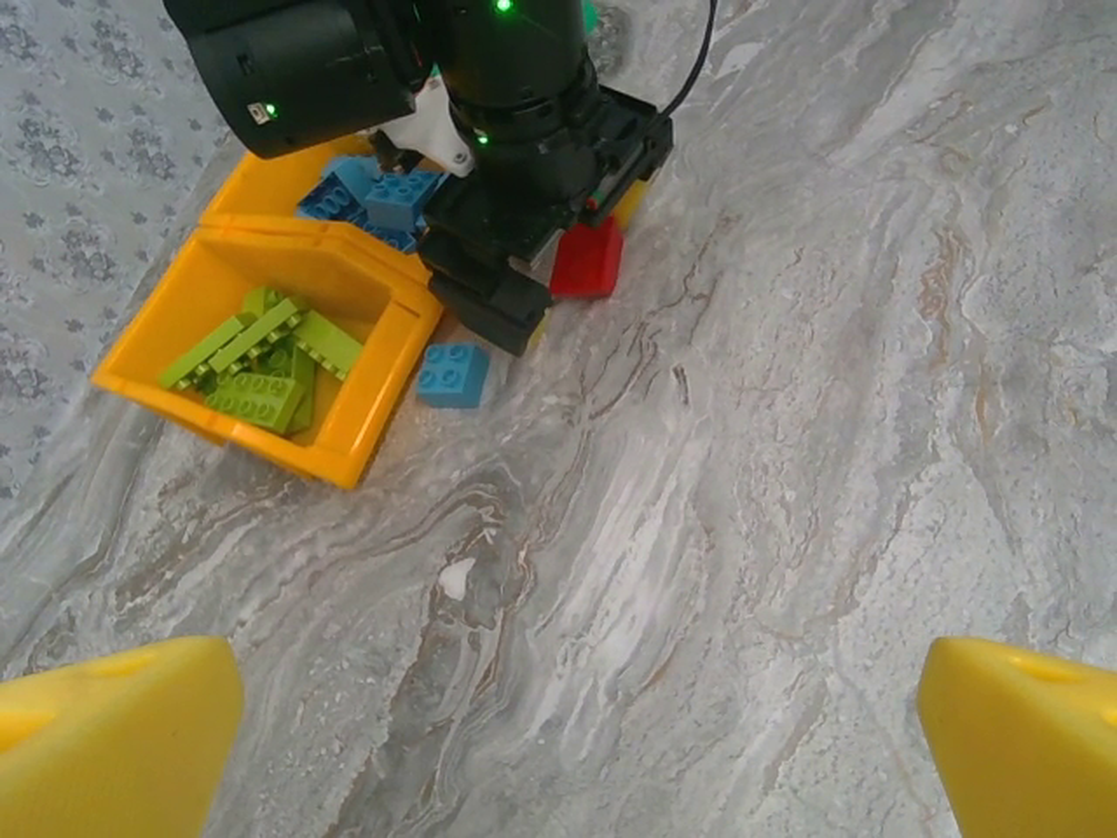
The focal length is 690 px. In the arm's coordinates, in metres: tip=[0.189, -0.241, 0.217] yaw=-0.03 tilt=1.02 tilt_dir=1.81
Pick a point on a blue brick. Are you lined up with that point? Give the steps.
Blue brick: at (454, 374)
Where the gripper would land if lowered straight down: (790, 762)
Offset right in the image ≈ -0.145 m
Offset up in the image ≈ 0.191 m
Image right, in the arm's axes = (cos(yaw), sin(yaw)) = (cos(-0.03), sin(-0.03)) = (1.000, -0.030)
Image up, in the arm's axes = (-sin(yaw), cos(yaw)) = (0.030, 1.000)
Move = offset right × image right + offset up × image up = -0.145 × (1.000, -0.030) + 0.191 × (0.030, 1.000) = (-0.139, 0.195) m
Target = tip + move = (0.189, -0.241) + (-0.139, 0.195) = (0.050, -0.046) m
Distance to move = √((-0.139)² + 0.195²) = 0.239 m
Lined up (within 0.02 m)? 0.239 ≥ 0.02, so no
